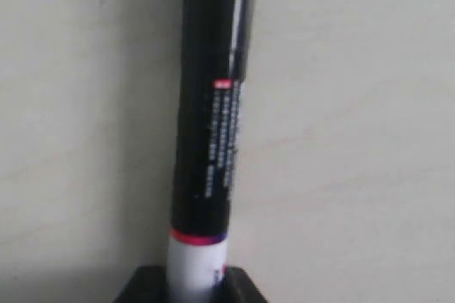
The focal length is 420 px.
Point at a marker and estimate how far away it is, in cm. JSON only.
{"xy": [215, 22], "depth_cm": 8.5}
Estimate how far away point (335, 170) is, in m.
0.108
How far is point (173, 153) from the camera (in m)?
0.107
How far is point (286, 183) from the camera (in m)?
0.110
